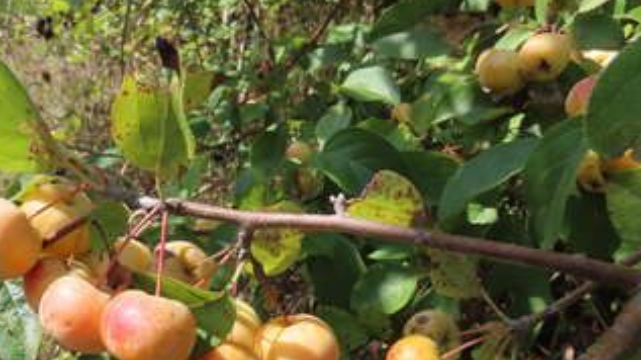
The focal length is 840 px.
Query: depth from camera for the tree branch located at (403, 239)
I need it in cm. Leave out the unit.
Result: 24.9
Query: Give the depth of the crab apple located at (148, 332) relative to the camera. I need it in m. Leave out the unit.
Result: 0.224
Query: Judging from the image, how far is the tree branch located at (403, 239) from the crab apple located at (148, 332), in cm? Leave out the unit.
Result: 8.3
